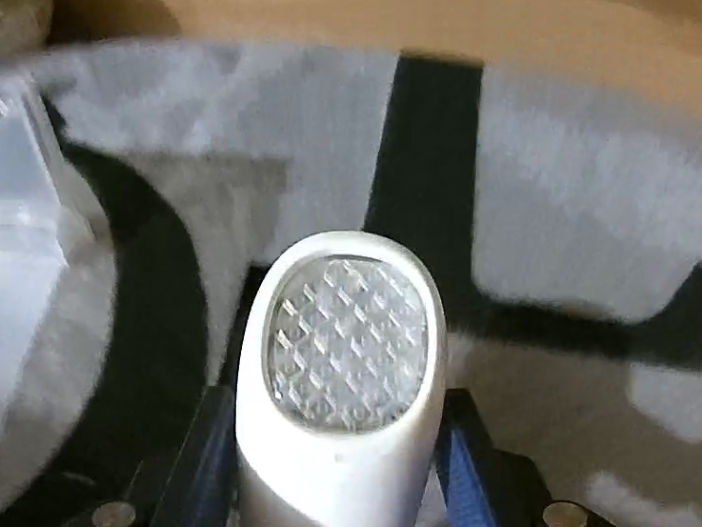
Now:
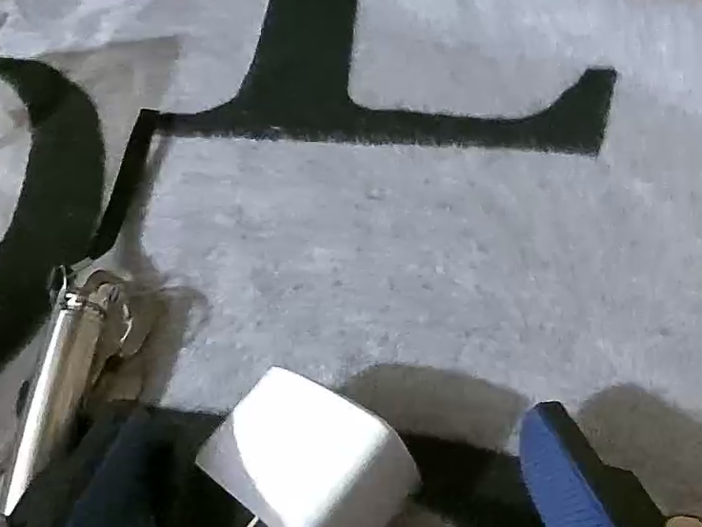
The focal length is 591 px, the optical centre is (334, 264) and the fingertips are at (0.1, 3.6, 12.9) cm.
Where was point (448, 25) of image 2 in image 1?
[569, 194]
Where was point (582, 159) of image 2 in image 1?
[689, 376]
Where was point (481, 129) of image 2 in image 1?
[601, 333]
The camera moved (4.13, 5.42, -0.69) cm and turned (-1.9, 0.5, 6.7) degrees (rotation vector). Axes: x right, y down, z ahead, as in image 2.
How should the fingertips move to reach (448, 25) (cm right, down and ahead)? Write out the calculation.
In image 1: (569, 194)
Lens distortion: too large to triangulate
Depth ≈ 23.3 cm
Right of the camera ≈ 4.8 cm
Down from the camera ≈ -10.2 cm
From the fingertips = (right, down, depth) - fingertips = (4.8, -10.2, 23.3) - (0.1, 3.6, 12.9) = (4.7, -13.8, 10.4) cm
Between the fingers? no
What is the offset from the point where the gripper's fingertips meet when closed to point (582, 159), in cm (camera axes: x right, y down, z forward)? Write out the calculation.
In image 1: (689, 376)
Lens distortion: too large to triangulate
Depth ≈ 18.6 cm
Right of the camera ≈ 8.4 cm
Down from the camera ≈ -3.6 cm
From the fingertips = (right, down, depth) - fingertips = (8.4, -3.6, 18.6) - (0.1, 3.6, 12.9) = (8.3, -7.2, 5.7) cm
Between the fingers? no
